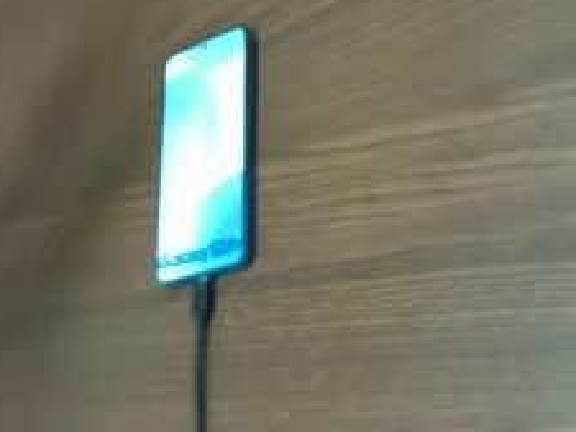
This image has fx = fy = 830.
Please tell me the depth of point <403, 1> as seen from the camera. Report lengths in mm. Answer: That's 470 mm.
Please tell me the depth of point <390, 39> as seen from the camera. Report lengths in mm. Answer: That's 469 mm.
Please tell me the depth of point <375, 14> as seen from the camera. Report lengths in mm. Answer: That's 481 mm.
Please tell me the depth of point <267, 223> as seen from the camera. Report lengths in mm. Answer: That's 495 mm.
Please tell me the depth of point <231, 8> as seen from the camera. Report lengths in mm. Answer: That's 564 mm.
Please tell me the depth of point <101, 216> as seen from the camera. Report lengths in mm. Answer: That's 601 mm.
